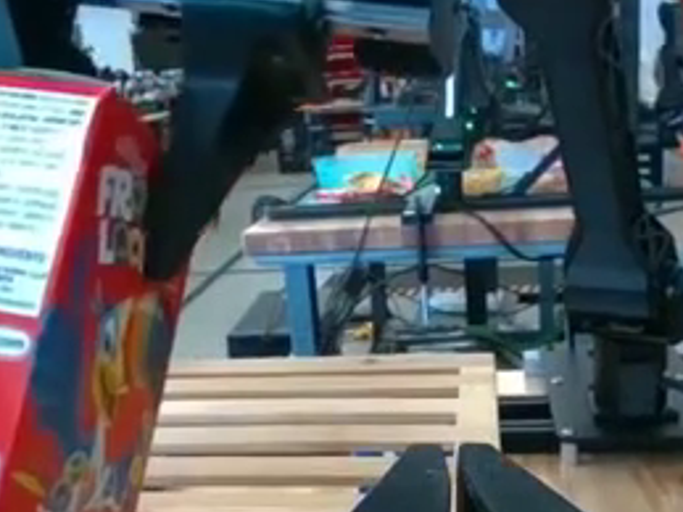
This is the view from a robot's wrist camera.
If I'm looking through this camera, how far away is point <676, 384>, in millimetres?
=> 667 millimetres
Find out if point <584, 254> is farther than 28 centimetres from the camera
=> Yes
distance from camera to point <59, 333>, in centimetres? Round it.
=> 20 centimetres
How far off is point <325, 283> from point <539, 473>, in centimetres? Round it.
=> 141 centimetres
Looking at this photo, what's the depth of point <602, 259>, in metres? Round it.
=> 0.59 metres
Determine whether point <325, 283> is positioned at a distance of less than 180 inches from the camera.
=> Yes
